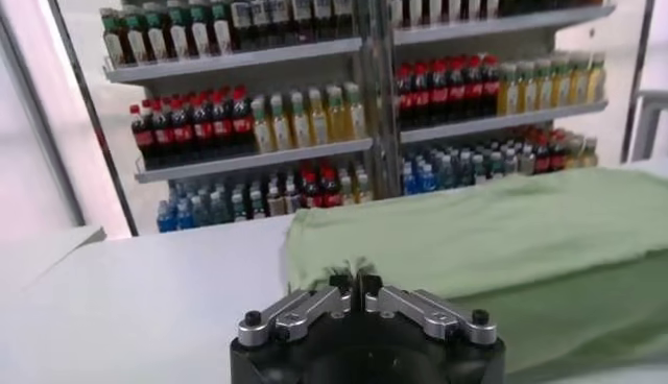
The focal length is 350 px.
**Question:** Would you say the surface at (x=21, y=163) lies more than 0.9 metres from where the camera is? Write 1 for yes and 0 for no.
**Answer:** 1

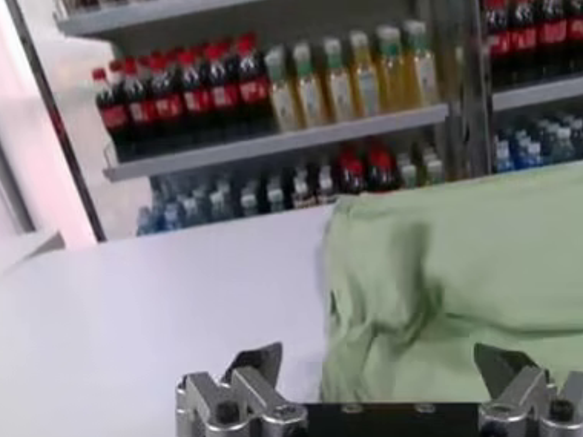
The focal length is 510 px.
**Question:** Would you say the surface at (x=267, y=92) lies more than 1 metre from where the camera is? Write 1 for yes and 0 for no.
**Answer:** 1

